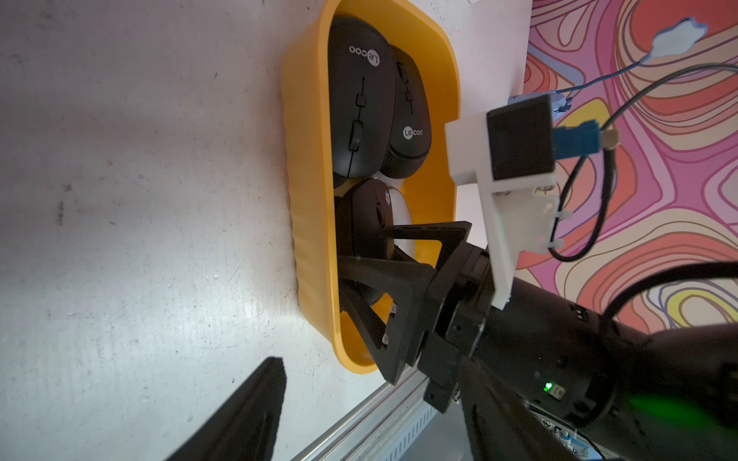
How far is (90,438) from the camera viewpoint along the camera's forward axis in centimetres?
13.2

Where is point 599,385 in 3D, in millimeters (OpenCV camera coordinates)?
(109, 70, 122)

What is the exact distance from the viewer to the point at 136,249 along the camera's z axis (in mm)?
135

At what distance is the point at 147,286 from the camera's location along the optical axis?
0.140m

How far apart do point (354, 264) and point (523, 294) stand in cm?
9.8

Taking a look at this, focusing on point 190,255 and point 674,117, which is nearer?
point 190,255

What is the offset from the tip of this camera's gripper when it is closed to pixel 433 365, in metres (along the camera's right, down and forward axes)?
(0.033, 0.017, 0.038)

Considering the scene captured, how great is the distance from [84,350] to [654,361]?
0.255 m

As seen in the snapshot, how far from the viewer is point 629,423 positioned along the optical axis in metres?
0.113

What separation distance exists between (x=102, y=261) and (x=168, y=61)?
10.1 cm

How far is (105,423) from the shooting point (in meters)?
0.135

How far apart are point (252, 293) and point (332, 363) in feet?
0.382

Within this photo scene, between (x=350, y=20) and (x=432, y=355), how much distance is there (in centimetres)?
18.4

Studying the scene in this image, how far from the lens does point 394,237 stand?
0.222 meters

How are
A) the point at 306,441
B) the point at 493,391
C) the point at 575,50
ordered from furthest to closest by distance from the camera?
1. the point at 575,50
2. the point at 306,441
3. the point at 493,391

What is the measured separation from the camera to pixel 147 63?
0.129 metres

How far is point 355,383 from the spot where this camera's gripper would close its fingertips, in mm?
220

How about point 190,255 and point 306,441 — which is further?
point 306,441

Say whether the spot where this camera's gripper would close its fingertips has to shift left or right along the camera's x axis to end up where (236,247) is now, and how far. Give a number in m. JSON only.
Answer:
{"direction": "left", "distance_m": 0.089}

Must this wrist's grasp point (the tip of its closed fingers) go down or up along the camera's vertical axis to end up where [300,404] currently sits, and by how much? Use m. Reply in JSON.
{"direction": "down", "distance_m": 0.098}

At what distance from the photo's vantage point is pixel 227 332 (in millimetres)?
175

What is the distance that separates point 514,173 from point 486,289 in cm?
5.6

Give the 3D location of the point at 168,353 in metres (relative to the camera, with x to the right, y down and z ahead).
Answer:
(-0.118, 0.070, 0.152)

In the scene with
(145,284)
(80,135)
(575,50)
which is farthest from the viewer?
(575,50)

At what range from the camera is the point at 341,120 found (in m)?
0.154

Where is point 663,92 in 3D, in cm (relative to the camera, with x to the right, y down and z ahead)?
(57.1, -24.5, 49.9)

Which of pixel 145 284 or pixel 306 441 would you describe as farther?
pixel 306 441
